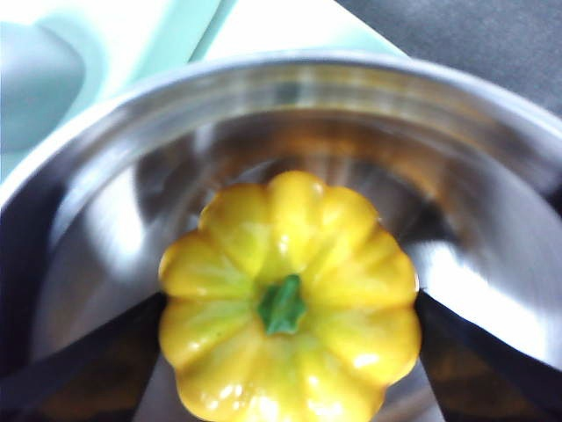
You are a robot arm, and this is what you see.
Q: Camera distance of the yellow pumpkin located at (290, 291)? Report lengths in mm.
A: Estimated at 102 millimetres.
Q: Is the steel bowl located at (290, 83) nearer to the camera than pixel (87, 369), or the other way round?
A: Should be pixel (87, 369).
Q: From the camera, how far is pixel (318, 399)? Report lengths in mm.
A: Depth: 92 millimetres.
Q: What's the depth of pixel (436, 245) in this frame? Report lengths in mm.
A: Pixel (436, 245) sits about 165 millimetres away.
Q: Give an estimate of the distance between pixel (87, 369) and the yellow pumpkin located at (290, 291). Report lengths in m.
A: 0.048 metres
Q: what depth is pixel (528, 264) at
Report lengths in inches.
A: The depth is 5.9 inches.
